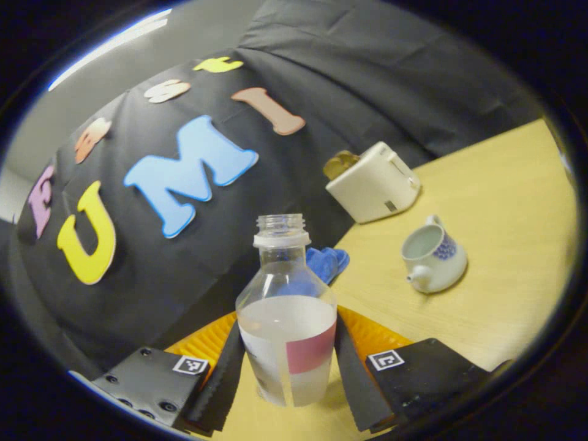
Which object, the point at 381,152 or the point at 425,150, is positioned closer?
the point at 381,152

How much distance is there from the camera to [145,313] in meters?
0.399

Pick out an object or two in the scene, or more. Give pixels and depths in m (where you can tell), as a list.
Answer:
- teapot [433,257]
- bottle [286,318]: 0.091 m
- table [503,202]

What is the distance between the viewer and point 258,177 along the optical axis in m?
0.553

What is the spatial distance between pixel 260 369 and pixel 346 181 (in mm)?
459

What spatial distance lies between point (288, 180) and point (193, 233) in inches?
12.80

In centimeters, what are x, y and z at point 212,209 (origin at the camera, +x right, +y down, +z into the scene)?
(-22.3, -3.6, 50.6)

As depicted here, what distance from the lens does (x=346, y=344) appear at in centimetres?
8.4

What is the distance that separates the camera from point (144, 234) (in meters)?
0.440

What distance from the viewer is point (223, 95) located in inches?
22.79

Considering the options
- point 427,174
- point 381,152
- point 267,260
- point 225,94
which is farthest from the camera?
point 225,94

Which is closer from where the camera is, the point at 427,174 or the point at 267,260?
the point at 267,260

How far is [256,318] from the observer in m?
0.092

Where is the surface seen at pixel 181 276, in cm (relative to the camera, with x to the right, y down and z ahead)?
(-30.7, 17.5, 45.4)

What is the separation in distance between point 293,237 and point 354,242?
0.453 metres

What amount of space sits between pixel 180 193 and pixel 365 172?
1.593 feet

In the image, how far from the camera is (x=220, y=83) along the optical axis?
589 millimetres

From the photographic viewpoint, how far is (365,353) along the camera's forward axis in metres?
0.071
